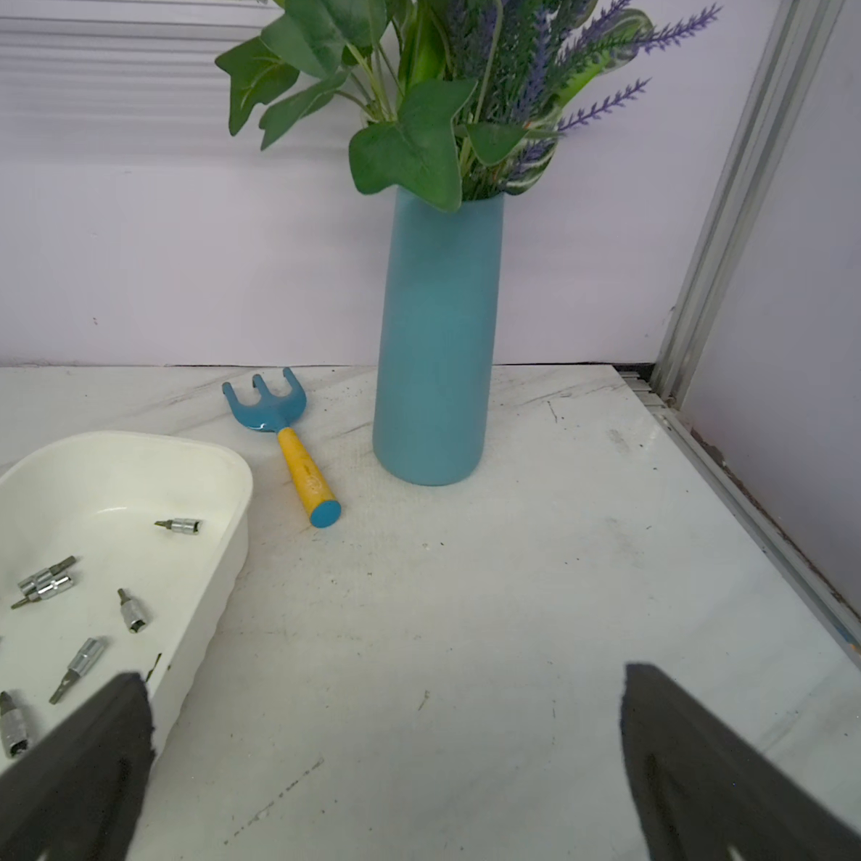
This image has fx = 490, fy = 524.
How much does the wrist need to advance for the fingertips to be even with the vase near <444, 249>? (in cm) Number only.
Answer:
26.2
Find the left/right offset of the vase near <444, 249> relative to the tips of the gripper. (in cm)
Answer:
right 3.8
